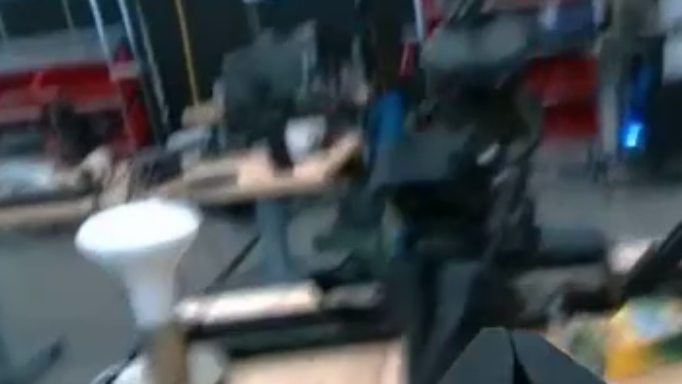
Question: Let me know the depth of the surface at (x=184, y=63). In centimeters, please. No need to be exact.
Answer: about 416 cm

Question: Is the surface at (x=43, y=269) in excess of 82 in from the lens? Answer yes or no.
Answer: yes

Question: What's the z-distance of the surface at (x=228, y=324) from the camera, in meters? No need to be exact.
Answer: about 0.70 m

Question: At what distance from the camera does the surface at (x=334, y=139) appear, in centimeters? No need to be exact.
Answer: about 238 cm

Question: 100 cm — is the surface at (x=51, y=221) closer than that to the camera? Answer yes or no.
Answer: no

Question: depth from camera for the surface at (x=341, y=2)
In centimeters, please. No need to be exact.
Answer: about 382 cm

